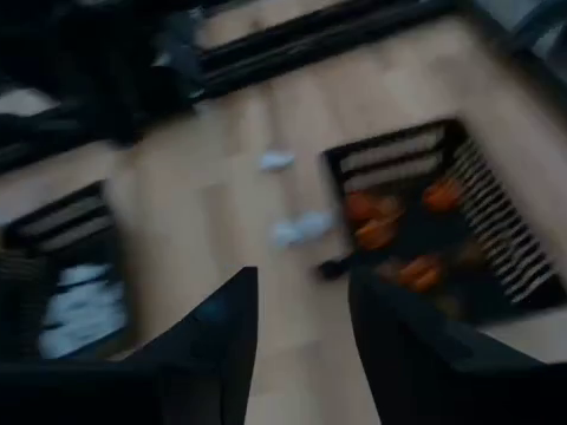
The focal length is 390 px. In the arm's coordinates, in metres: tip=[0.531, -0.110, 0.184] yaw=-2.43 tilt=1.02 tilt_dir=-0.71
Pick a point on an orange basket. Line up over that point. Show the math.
Orange basket: at (443, 236)
Going straight down, the gripper lands at: (347, 405)
Offset right in the image ≈ 0.088 m
Offset up in the image ≈ 0.116 m
Image right, in the arm's axes = (cos(yaw), sin(yaw)) = (cos(-2.43), sin(-2.43)) = (-0.757, -0.653)
Image up, in the arm's axes = (-sin(yaw), cos(yaw)) = (0.653, -0.757)
Move = offset right × image right + offset up × image up = 0.088 × (-0.757, -0.653) + 0.116 × (0.653, -0.757) = (0.009, -0.145) m
Goal = tip + move = (0.531, -0.110) + (0.009, -0.145) = (0.540, -0.255) m
Length of the move = √(0.009² + (-0.145)²) = 0.145 m
Lined up to begin with (within 0.02 m)? 0.145 ≥ 0.02, so no
